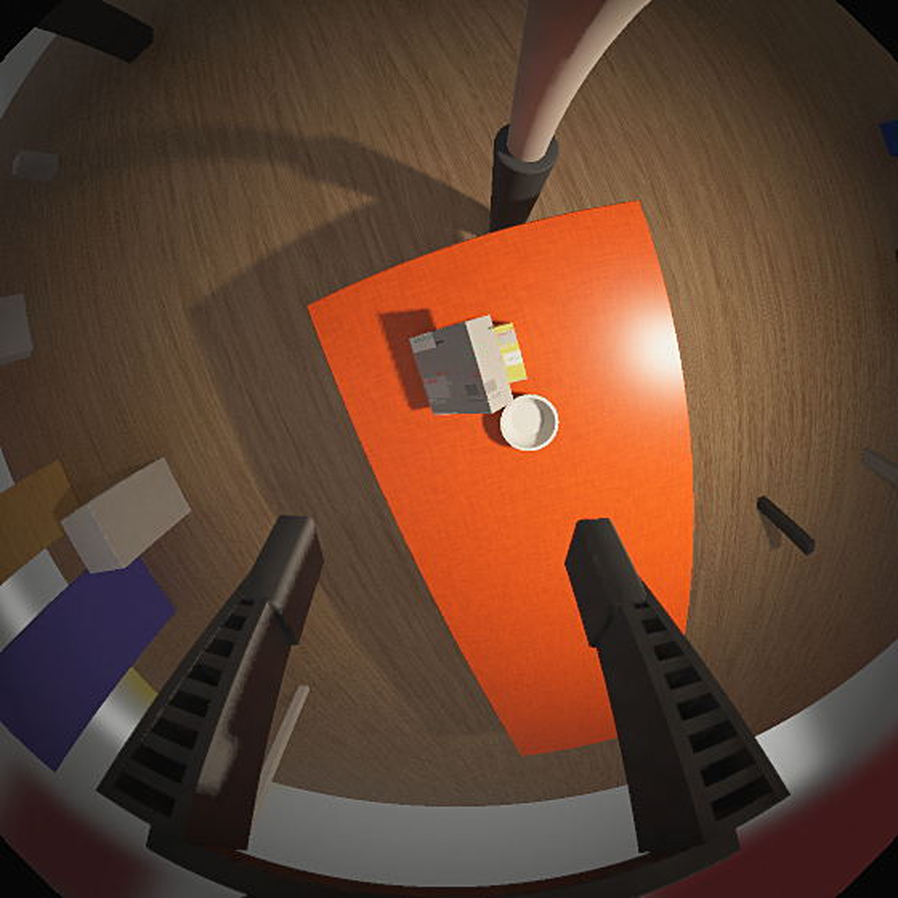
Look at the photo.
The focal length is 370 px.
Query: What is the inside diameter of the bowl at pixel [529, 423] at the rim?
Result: 7 cm
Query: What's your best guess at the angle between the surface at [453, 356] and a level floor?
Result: 41 deg
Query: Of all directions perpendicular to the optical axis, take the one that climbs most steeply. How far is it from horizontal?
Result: 22 deg
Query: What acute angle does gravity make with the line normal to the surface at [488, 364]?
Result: 48 deg
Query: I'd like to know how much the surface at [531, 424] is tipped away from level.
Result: 1 deg
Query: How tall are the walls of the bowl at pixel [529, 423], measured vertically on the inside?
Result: 2 cm
